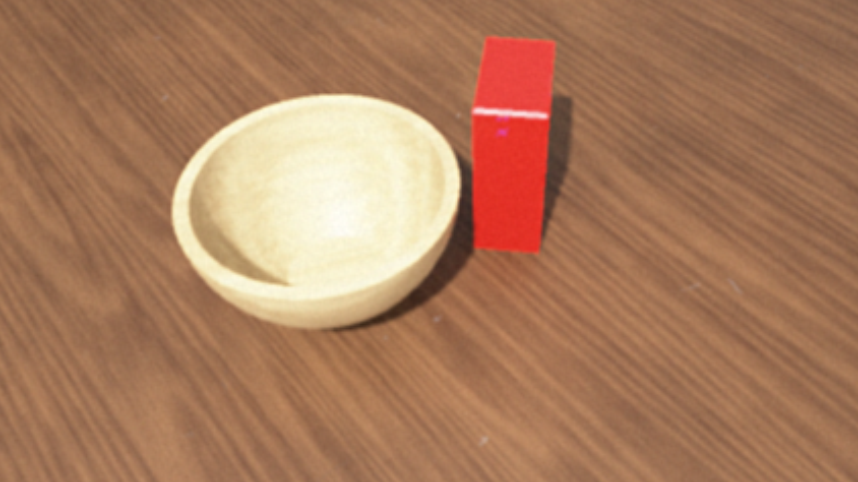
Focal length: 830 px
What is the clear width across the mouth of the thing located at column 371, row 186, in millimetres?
around 72 mm
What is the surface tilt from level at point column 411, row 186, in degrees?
around 62°
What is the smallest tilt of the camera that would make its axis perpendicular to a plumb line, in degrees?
around 49°
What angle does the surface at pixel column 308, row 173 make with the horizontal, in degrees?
around 59°
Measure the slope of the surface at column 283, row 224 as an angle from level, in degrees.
around 49°
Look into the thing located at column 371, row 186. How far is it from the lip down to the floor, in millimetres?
around 39 mm
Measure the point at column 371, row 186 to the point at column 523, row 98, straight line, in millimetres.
around 66 mm
